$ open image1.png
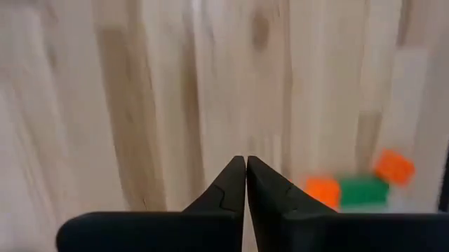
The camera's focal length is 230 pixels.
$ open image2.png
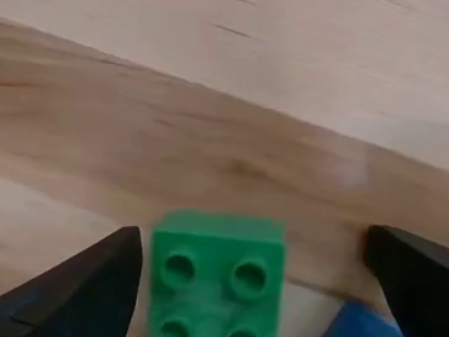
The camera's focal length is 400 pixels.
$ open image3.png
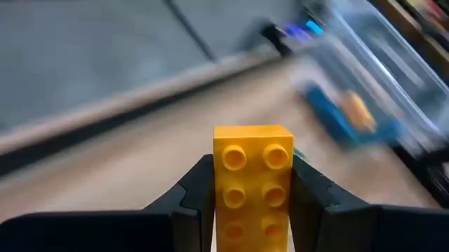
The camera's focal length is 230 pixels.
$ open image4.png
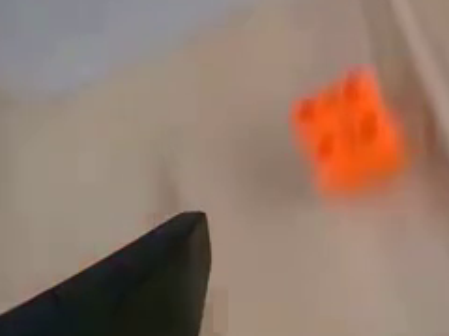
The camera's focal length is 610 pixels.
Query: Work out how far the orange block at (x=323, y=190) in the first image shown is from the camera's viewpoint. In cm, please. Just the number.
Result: 26.0
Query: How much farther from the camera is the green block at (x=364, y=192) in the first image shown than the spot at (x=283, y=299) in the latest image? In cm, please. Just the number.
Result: 5.3
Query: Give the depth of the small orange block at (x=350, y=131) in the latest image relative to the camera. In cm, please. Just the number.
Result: 20.4
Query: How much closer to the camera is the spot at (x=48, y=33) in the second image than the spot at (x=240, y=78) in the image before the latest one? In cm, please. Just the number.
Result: 30.1
